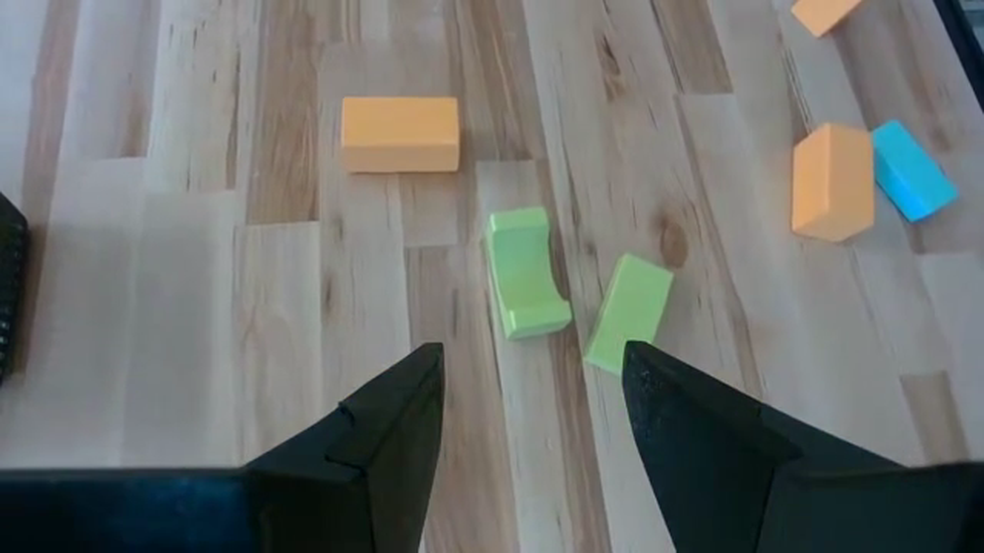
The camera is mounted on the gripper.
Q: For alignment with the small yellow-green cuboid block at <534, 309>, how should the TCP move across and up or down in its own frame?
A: right by 0.8 centimeters; down by 3.9 centimeters
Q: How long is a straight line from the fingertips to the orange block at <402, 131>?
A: 18.7 centimeters
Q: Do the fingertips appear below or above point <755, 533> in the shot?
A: above
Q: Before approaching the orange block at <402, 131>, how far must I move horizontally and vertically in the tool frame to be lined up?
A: left by 5.9 centimeters; up by 4.0 centimeters
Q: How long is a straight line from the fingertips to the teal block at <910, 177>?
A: 32.4 centimeters
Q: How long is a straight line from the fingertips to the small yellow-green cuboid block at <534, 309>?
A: 12.9 centimeters
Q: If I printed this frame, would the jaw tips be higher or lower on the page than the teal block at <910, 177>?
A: lower
